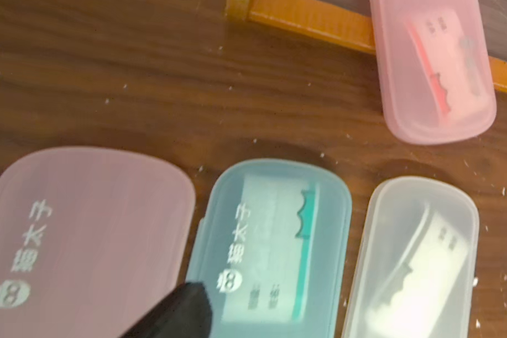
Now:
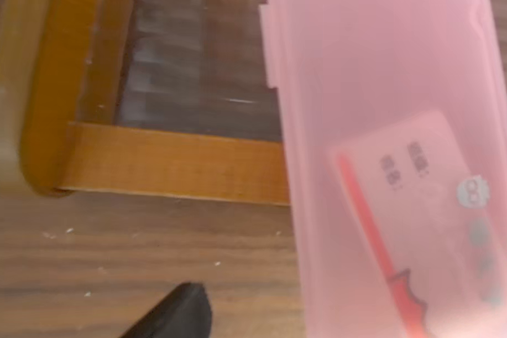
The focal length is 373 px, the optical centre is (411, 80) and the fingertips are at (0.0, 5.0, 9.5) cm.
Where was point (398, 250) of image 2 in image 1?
[434, 63]
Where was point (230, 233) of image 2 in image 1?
[316, 68]
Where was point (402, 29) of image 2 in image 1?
out of view
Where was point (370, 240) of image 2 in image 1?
[420, 56]
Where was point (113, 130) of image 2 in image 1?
out of view
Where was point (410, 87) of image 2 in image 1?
out of view
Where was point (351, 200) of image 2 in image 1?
[412, 36]
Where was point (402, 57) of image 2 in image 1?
out of view
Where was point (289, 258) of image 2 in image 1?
[351, 87]
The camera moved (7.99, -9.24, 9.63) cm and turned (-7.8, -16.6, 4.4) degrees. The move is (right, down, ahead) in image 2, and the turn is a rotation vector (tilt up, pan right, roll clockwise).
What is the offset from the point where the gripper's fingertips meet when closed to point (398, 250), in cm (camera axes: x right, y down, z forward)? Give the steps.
In image 1: (434, 63)
Lens distortion: small
With the camera's turn undone = (434, 63) rotated by (7.8, 16.6, -4.4) degrees = (546, 2)
Disparity in y = 2 - 250 = -248 px
Pixels from centre = 2 - 80 = -78 px
Depth = (focal length * move down - pixels from centre * move ahead) / disparity = (373 * (-9.24) - (-78) * 9.63) / (-248) = (-3446.52 - (-751.14)) / (-248) = -2695.38 / (-248) = 10.9 cm
Right of the camera: about -0.4 cm
Down from the camera: about 4.6 cm
Offset = (right, down, depth) - fingertips = (-0.4, 4.6, 10.9) - (0.0, 5.0, 9.5) = (-0.4, -0.4, 1.4) cm
Would closing now pinch that exact spot? maybe
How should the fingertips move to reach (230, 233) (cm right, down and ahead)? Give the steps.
In image 1: (316, 68)
Lens distortion: small
With the camera's turn undone = (316, 68) rotated by (7.8, 16.6, -4.4) degrees = (423, 21)
Disparity in y = 21 - 233 = -212 px
Pixels from centre = 21 - 80 = -59 px
Depth = (focal length * move down - pixels from centre * move ahead) / disparity = (373 * (-9.24) - (-59) * 9.63) / (-212) = (-3446.52 - (-568.17)) / (-212) = -2878.35 / (-212) = 13.6 cm
Right of the camera: about -6.6 cm
Down from the camera: about 5.2 cm
Offset = (right, down, depth) - fingertips = (-6.6, 5.2, 13.6) - (0.0, 5.0, 9.5) = (-6.6, 0.2, 4.1) cm
Would closing now pinch that exact spot? no
